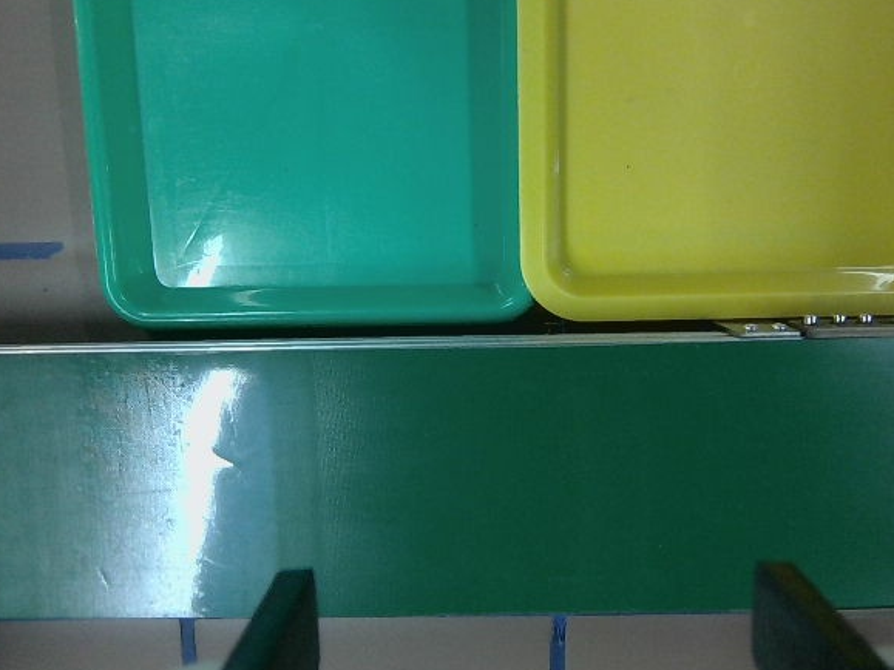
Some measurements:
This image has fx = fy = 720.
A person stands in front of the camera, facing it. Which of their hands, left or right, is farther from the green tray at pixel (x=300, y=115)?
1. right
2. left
2

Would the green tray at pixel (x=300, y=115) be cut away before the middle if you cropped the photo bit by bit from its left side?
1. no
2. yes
2

